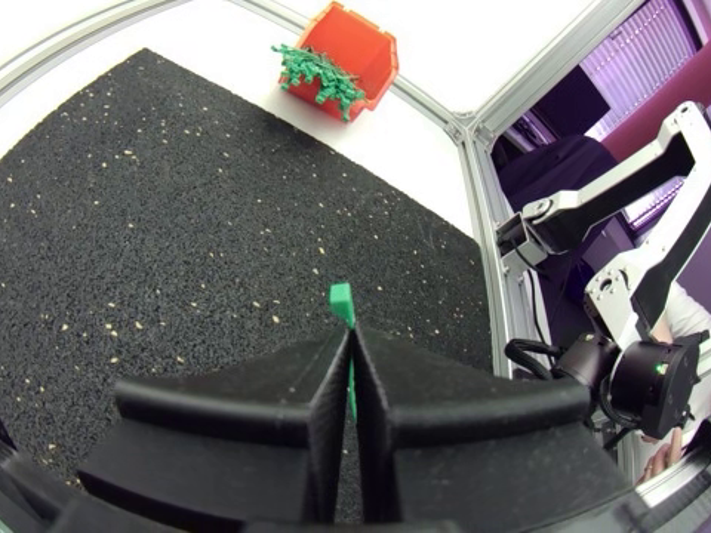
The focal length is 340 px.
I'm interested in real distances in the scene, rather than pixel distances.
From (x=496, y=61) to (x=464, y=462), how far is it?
2.671 feet

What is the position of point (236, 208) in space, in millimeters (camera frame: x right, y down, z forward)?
(-110, -53, 294)

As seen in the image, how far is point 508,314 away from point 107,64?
64.1cm

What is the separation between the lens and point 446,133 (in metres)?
0.73

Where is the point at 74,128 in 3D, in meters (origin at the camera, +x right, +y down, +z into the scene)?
(-0.271, -0.127, 0.218)

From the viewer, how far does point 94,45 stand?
27.7cm

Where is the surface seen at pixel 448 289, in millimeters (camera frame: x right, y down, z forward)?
(117, 30, 416)

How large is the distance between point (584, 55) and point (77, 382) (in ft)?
3.10

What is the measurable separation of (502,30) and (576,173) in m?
0.56

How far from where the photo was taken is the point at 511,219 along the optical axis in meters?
0.49

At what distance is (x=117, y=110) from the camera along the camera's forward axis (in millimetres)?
256

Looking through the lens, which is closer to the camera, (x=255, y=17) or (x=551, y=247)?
(x=551, y=247)

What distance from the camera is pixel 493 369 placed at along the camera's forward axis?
0.40 m

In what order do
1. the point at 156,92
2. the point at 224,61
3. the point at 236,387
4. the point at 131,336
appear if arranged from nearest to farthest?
the point at 236,387 → the point at 131,336 → the point at 156,92 → the point at 224,61

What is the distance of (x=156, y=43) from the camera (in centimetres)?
34.6

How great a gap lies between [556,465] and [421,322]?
0.34 metres

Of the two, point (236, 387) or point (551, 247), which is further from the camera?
point (551, 247)

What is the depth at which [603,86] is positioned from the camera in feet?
6.16

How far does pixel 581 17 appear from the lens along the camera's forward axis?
0.44m

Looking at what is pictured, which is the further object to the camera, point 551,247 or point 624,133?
point 624,133

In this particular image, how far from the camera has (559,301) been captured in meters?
2.38

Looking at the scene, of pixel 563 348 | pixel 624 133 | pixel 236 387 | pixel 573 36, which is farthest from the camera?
pixel 624 133

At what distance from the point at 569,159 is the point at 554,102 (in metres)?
1.01
